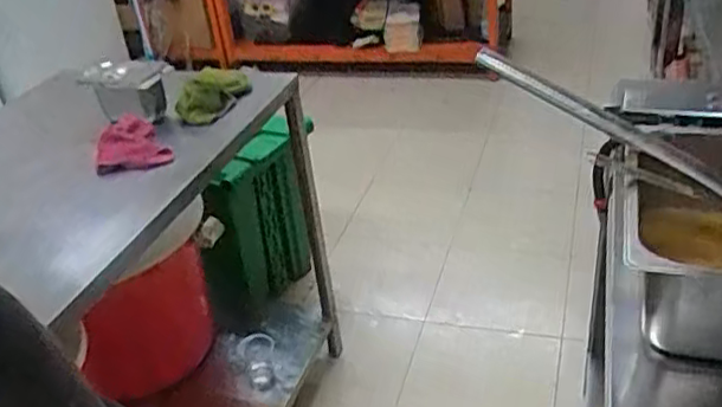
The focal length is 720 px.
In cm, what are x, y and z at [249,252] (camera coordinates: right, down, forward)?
(-31.9, 14.0, 206.3)

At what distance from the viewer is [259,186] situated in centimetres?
208.6

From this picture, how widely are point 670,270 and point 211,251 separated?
125.6 cm

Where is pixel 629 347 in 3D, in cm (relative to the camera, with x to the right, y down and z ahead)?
(31.5, 16.9, 85.0)

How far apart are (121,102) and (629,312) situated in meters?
1.04

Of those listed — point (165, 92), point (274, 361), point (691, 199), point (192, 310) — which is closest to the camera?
point (691, 199)

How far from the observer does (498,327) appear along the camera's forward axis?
2021 millimetres

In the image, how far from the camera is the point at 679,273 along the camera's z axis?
733 millimetres

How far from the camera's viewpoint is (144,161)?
130.8cm

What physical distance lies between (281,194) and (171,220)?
0.47m

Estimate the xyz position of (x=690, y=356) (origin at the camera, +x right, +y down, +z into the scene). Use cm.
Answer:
(36.6, 17.0, 80.3)

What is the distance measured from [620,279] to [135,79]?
3.334ft

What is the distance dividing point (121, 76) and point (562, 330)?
50.84 inches

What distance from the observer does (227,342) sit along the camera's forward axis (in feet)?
5.90

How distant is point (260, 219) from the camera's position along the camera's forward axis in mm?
2128

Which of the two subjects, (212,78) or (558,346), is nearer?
(212,78)

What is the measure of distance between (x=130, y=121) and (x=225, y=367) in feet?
2.44

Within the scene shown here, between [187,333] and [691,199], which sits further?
[187,333]

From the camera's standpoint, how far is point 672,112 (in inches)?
45.73

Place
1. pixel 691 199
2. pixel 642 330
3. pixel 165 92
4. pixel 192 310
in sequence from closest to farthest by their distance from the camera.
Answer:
pixel 642 330 → pixel 691 199 → pixel 165 92 → pixel 192 310

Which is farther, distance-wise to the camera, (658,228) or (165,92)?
(165,92)

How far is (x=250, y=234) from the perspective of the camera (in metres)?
2.07

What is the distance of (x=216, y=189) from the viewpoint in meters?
1.82
